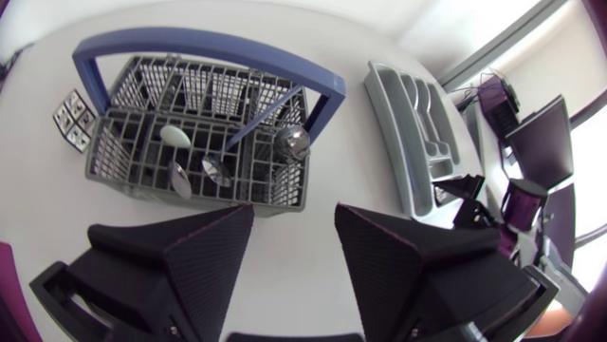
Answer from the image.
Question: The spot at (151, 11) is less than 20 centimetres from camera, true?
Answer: no

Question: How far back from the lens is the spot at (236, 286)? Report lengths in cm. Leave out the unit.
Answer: 24.4

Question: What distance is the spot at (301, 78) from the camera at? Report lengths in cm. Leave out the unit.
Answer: 12.5

